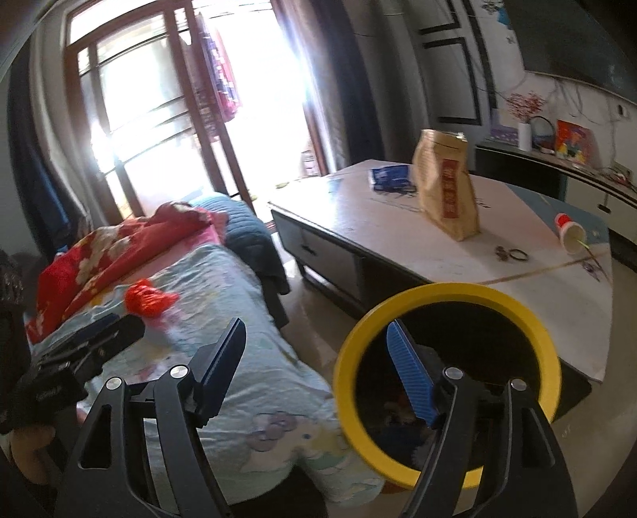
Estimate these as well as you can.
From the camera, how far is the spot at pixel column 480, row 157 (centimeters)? 128.2 centimeters
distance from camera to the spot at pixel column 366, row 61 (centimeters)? 145.0 centimeters
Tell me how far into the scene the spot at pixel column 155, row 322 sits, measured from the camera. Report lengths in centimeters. 29.8 centimeters
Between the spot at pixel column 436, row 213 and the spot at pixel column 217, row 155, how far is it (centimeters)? 156.2 centimeters
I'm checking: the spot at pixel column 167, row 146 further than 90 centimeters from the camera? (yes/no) yes
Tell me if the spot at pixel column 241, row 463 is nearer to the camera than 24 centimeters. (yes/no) yes
